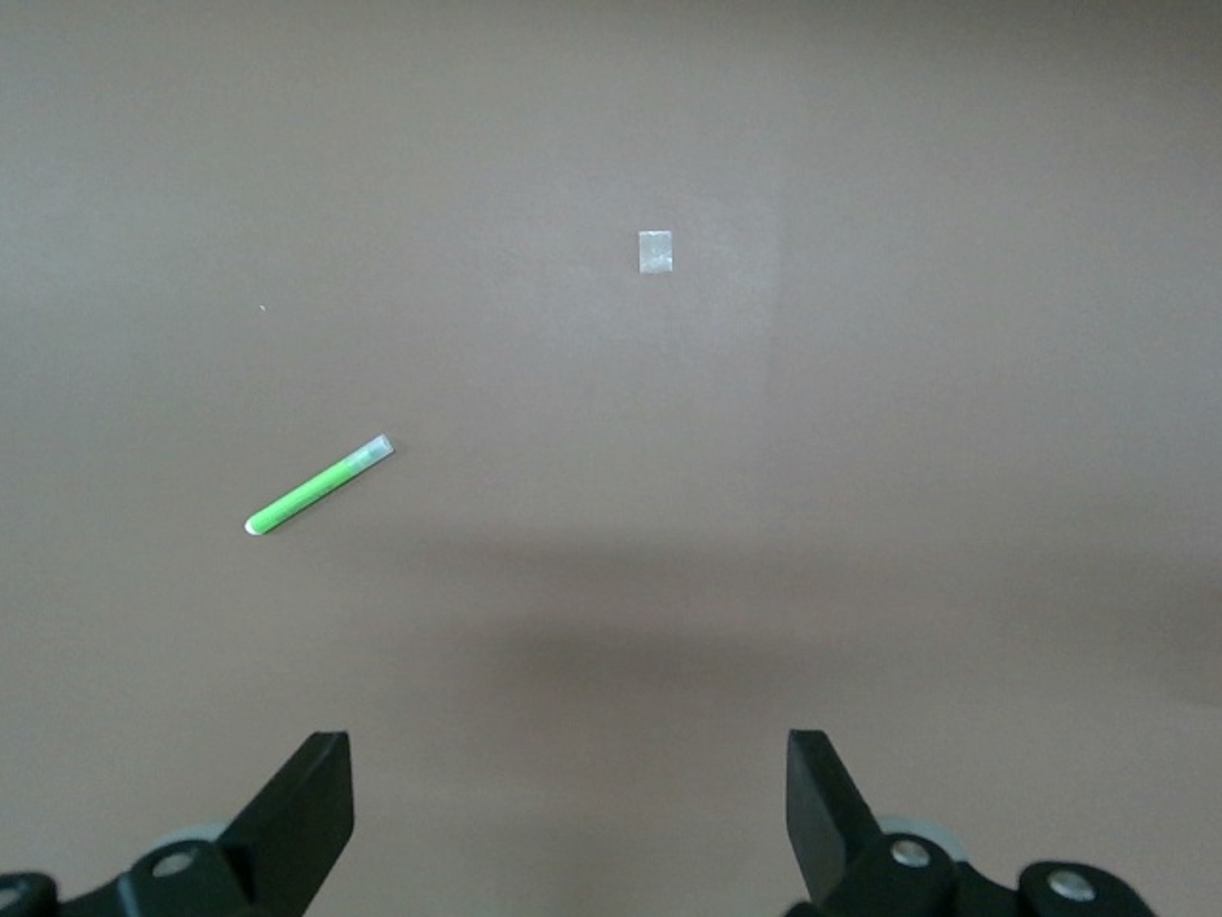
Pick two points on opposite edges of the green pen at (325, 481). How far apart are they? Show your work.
Real size ≈ 13.5 cm
Opposite edges: (247, 531), (389, 442)
Size in pixels = √((389 - 247)² + (531 - 442)²) = 168 px
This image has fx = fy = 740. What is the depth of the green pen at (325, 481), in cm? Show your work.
Depth = focal length × real size / size in pixels = 740 × 13.5 / 168 = 59.5 cm
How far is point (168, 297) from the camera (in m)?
0.569
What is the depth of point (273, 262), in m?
0.562
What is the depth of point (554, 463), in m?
0.569
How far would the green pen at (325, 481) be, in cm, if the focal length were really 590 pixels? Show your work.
Depth = focal length × real size / size in pixels = 590 × 13.5 / 168 = 47.4 cm
